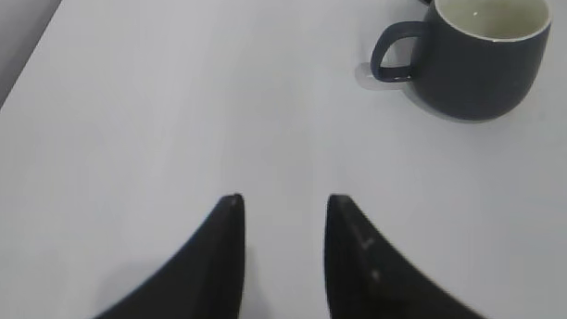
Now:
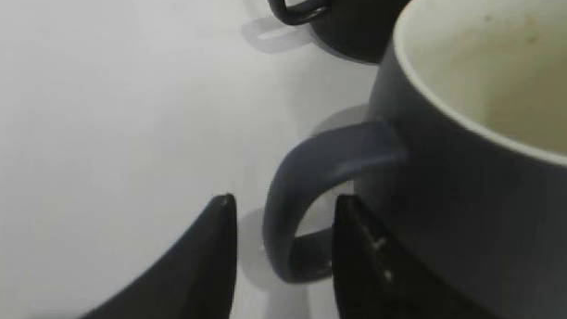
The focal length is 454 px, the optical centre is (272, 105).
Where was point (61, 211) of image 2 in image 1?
[282, 47]
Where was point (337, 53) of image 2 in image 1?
[423, 1]
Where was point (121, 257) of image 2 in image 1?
[308, 67]
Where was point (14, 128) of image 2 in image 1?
[257, 10]
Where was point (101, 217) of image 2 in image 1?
[299, 52]
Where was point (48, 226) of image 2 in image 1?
[278, 51]
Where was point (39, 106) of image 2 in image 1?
[267, 2]
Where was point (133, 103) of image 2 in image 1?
[312, 8]
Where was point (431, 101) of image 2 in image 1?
[440, 14]
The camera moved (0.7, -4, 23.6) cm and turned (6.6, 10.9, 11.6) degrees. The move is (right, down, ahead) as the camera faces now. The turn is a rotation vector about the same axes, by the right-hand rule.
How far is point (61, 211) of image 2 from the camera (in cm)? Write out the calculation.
In image 1: (282, 47)
Lens distortion: small
With the camera's turn undone = (282, 47) rotated by (-6.6, -10.9, -11.6) degrees = (189, 107)
Disparity in x = 189 - 61 = 128 px
Pixels from centre = 189 - 272 = -83 px
Depth = (focal length * move right - pixels from centre * move ahead) / disparity = (454 * 0.7 - (-83) * 23.6) / 128 = (317.8 - (-1958.8)) / 128 = 2276.6 / 128 = 17.8 cm
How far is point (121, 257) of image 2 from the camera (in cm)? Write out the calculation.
In image 1: (308, 67)
Lens distortion: small
With the camera's turn undone = (308, 67) rotated by (-6.6, -10.9, -11.6) degrees = (219, 121)
Disparity in y = 121 - 257 = -136 px
Pixels from centre = 121 - 105 = 16 px
Depth = (focal length * move down - pixels from centre * move ahead) / disparity = (454 * (-4) - 16 * 23.6) / (-136) = (-1816 - 377.6) / (-136) = -2193.6 / (-136) = 16.1 cm
